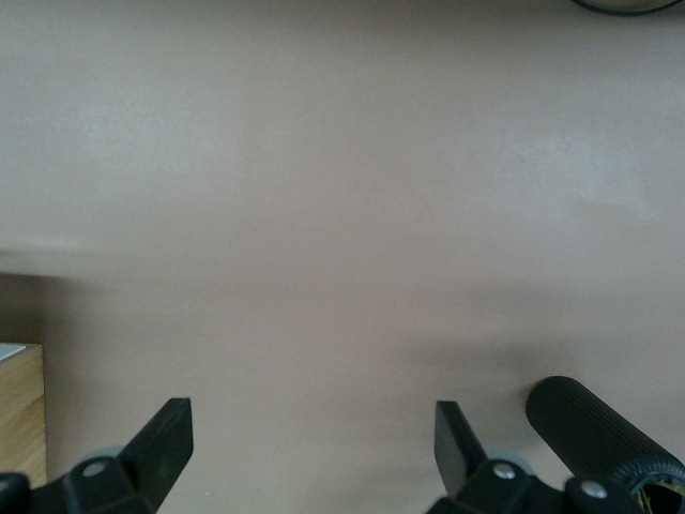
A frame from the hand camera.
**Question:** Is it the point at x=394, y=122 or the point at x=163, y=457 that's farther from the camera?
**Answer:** The point at x=394, y=122.

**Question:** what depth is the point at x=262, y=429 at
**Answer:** 0.601 metres.

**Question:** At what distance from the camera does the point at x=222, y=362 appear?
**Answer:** 0.584 metres.

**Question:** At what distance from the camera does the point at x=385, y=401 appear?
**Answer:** 0.597 metres.

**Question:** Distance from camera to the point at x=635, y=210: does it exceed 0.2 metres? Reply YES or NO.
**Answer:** YES.

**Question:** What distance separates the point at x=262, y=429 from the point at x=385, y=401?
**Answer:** 0.184 metres.

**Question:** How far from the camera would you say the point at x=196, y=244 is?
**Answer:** 0.558 metres.

